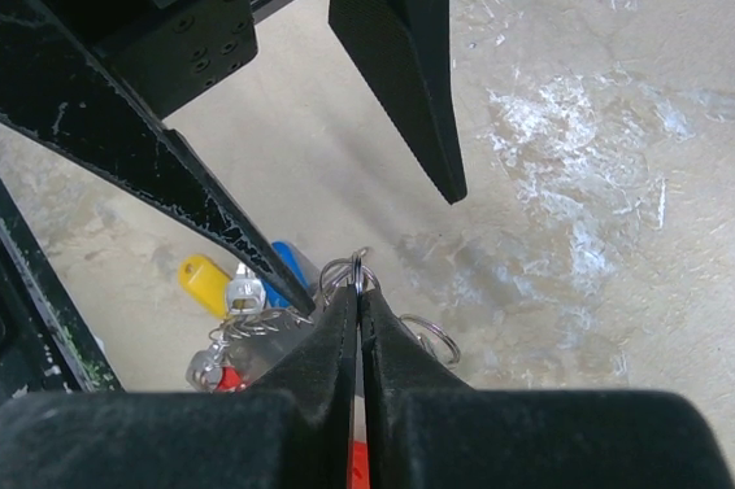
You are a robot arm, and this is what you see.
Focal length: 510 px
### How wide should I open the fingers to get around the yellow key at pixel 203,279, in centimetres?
2.2

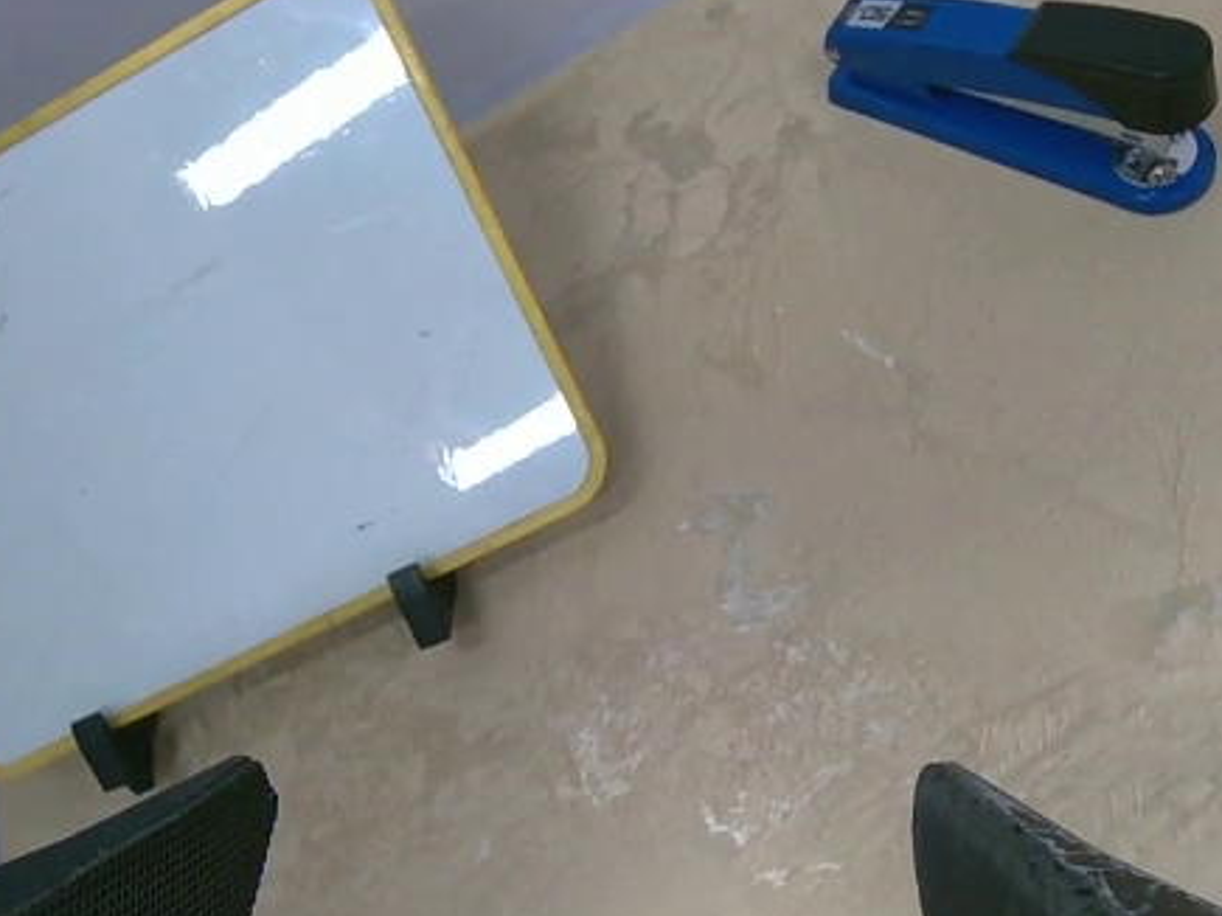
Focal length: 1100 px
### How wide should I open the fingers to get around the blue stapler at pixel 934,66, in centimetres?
5.5

